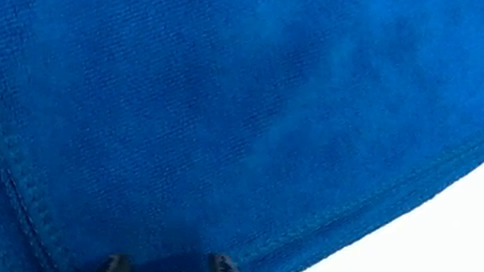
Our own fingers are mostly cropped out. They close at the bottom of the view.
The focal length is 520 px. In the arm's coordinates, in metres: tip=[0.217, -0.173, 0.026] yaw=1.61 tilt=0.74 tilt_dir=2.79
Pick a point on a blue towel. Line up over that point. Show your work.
Blue towel: pixel (167, 58)
Where the gripper would land: (163, 254)
Error right in the image ≈ 0.001 m
Error up in the image ≈ 0.056 m
Image right, in the arm's axes = (cos(yaw), sin(yaw)) = (cos(1.61), sin(1.61)) = (-0.039, 0.999)
Image up, in the arm's axes = (-sin(yaw), cos(yaw)) = (-0.999, -0.039)
Move = error right · image right + error up · image up = 0.001 · (-0.039, 0.999) + 0.056 · (-0.999, -0.039) = (-0.056, -0.001) m
Target = tip + move = (0.217, -0.173) + (-0.056, -0.001) = (0.161, -0.174) m
Length of the move = √((-0.056)² + (-0.001)²) = 0.056 m
Lined up already (within 0.02 m)? 0.056 ≥ 0.02, so no
